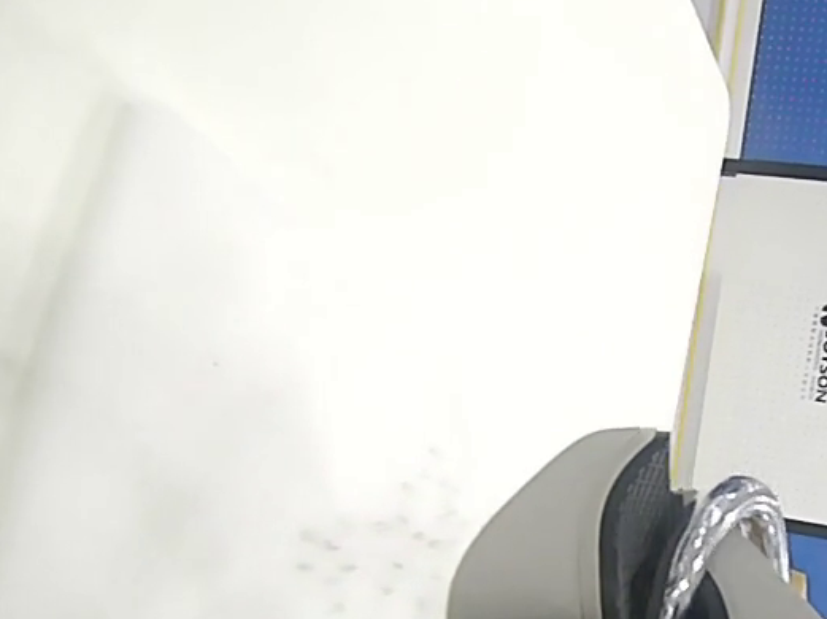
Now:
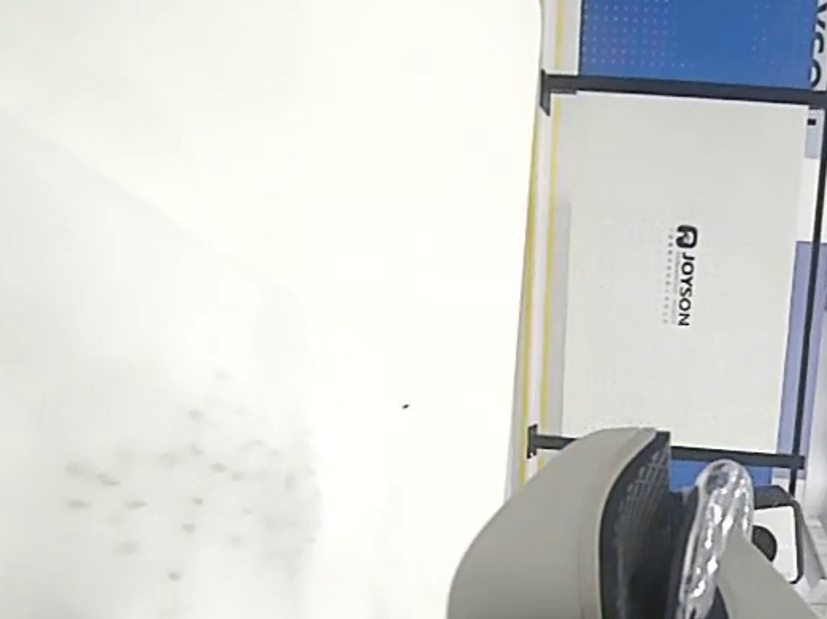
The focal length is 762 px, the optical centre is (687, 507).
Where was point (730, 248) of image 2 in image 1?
out of view
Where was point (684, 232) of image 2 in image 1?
out of view
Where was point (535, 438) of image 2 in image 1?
hidden
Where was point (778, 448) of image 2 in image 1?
out of view
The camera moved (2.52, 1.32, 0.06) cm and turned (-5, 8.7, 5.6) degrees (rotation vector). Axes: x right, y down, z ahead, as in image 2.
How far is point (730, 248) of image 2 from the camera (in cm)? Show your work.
Match in image 1: out of view, so can't triangulate
Depth ≈ 276.0 cm
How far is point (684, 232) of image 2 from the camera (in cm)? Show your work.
Match in image 1: out of view, so can't triangulate
Depth ≈ 275.7 cm
